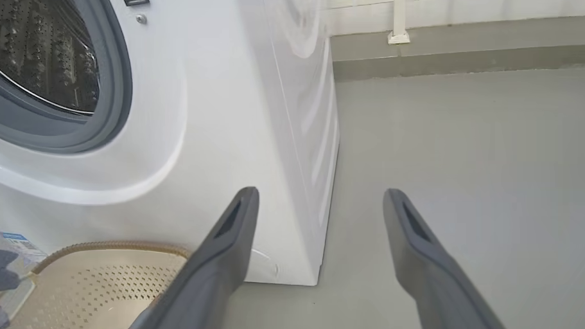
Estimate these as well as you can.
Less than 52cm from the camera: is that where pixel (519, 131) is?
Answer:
No.
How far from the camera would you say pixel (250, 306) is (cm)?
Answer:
52.0cm.
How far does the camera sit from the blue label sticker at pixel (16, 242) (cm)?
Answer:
57.9cm.
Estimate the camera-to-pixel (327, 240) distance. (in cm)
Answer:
58.0cm.
